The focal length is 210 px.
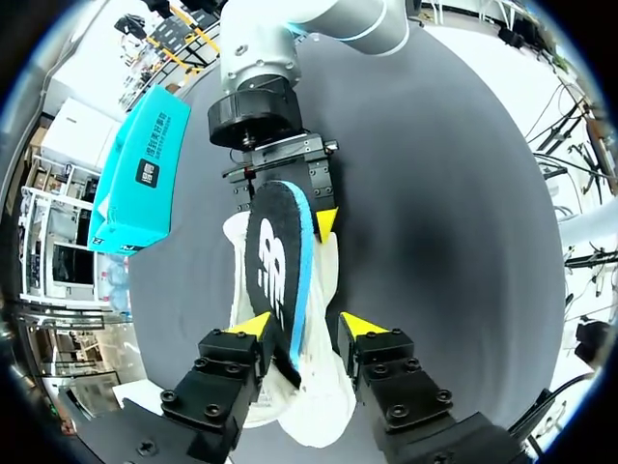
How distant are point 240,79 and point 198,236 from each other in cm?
26.1

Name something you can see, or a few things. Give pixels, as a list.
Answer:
- insole (272, 272)

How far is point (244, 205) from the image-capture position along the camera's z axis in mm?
224

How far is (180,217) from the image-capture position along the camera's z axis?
355 millimetres

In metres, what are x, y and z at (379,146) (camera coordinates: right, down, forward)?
(0.093, -0.117, 0.233)

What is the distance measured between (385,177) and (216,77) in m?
0.60

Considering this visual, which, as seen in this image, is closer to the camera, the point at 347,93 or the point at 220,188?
the point at 347,93

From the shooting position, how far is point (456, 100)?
0.646 feet

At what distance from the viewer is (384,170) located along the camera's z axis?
0.743 ft

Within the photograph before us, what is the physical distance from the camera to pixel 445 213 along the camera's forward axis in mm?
193

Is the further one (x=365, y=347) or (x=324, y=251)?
(x=324, y=251)

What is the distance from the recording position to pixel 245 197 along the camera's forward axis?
0.22 meters

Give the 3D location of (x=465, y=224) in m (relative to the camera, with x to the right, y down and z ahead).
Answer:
(0.182, -0.014, 0.182)

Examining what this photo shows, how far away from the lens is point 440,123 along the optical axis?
8.07 inches

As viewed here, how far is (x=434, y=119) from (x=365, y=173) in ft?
0.46

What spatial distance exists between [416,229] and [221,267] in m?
0.27

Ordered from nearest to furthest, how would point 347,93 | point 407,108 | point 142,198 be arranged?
point 407,108
point 347,93
point 142,198

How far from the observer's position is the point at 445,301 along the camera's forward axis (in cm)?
17.9
